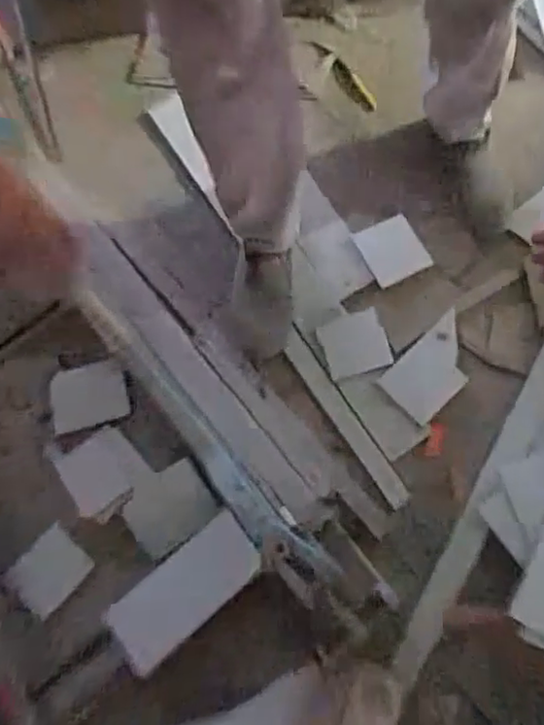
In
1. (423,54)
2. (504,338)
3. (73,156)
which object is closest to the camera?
(504,338)

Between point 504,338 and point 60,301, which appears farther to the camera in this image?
point 60,301

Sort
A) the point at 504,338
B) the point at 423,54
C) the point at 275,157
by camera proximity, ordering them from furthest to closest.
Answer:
1. the point at 423,54
2. the point at 504,338
3. the point at 275,157

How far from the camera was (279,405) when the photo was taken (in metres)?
1.01

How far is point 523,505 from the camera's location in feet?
2.83

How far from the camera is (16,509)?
3.516 feet

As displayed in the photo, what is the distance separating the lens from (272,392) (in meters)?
1.02

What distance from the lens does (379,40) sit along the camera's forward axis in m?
1.21

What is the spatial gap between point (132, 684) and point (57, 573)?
0.634ft

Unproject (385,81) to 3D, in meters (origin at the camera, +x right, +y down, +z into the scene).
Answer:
(0.233, -0.571, 1.223)

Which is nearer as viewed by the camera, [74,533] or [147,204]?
[74,533]

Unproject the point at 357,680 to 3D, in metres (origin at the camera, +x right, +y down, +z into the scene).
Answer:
(0.117, 0.404, 0.823)

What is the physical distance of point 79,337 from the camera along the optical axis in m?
1.16

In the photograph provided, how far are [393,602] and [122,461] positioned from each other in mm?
458

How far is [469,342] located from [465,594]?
1.236ft

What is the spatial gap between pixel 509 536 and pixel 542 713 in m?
0.22

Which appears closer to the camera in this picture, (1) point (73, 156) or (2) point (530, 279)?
(2) point (530, 279)

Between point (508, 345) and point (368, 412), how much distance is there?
249mm

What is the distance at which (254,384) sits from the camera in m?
1.03

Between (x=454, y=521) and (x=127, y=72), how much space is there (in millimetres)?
1039

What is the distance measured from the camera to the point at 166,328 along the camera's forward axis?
1100 mm

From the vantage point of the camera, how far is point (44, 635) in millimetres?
977

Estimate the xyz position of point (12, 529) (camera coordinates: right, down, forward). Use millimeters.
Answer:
(-377, 247, 1059)
